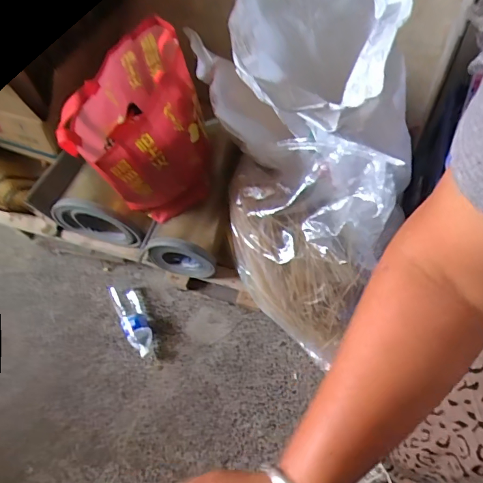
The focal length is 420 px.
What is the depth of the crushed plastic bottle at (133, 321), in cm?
116.1
